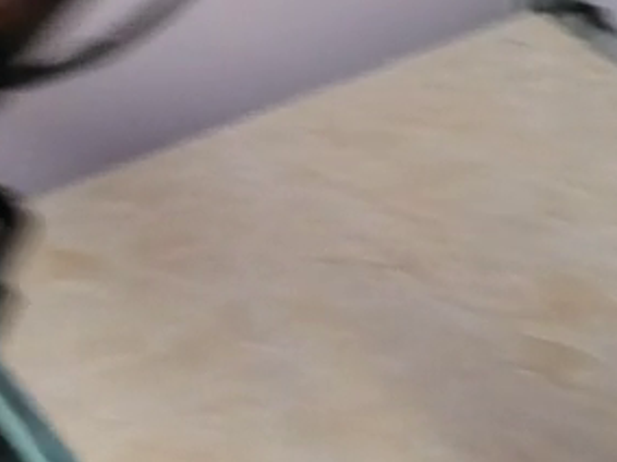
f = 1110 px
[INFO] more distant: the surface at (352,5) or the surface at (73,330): The surface at (352,5).
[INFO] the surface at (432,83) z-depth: 79.2 centimeters.
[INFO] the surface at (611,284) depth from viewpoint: 59.1 centimeters.
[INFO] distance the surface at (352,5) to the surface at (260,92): 9.8 centimeters.
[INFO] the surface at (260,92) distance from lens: 86.4 centimeters.
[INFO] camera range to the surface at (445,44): 90.8 centimeters.
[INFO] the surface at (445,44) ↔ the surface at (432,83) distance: 12.8 centimeters.
